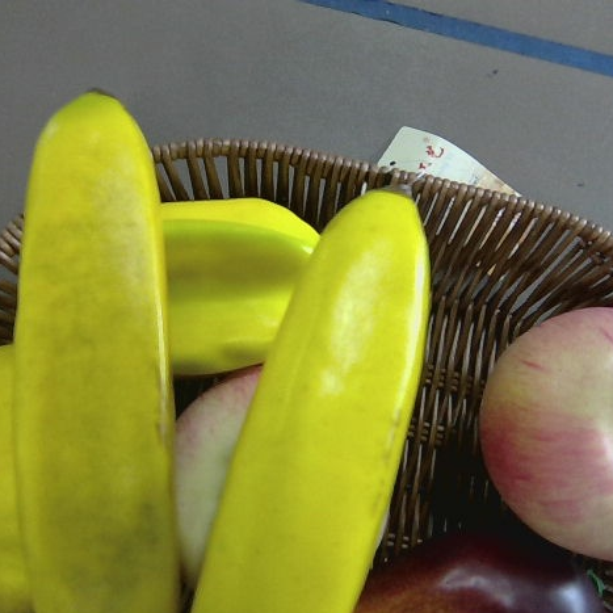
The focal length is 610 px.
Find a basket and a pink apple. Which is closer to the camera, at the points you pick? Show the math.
Basket: at (517, 261), depth ≈ 24.1 cm
Pink apple: at (593, 423), depth ≈ 18.1 cm
Compare the depths: 18.1 < 24.1
Closer to the camera: pink apple
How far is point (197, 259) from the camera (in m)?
0.190
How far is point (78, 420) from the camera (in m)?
0.144
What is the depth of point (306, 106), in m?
0.273
